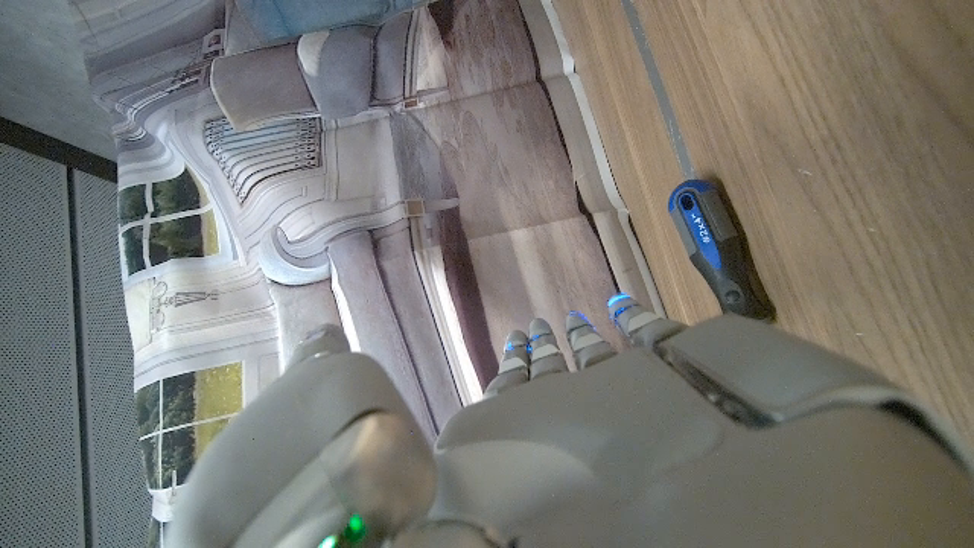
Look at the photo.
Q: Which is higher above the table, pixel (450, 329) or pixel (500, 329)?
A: pixel (450, 329)
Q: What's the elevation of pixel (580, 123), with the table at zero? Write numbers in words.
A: two centimetres
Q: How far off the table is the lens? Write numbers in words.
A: sixteen centimetres
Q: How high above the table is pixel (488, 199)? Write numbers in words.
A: eighteen centimetres
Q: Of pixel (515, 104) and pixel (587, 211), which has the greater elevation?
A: pixel (515, 104)
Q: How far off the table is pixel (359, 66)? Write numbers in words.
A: thirty-two centimetres
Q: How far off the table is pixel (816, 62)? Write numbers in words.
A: zero centimetres
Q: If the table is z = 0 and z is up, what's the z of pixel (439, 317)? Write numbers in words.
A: twenty-seven centimetres
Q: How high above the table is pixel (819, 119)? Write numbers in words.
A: zero centimetres
